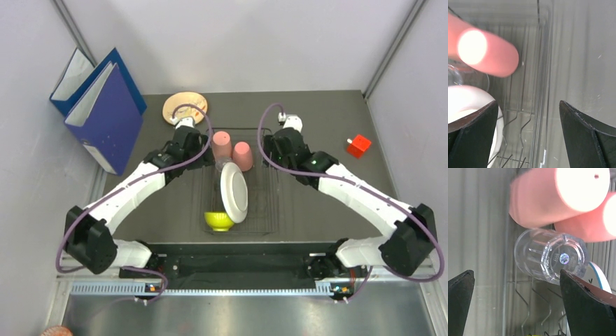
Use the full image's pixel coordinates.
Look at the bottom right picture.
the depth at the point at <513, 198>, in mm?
The depth is 235 mm.
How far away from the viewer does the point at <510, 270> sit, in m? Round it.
It's about 0.30 m away.
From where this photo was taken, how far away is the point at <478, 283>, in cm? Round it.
Depth: 28 cm.
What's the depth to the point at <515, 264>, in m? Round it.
0.30 m from the camera.
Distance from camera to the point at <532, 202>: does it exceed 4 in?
yep
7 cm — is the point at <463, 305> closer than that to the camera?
nope
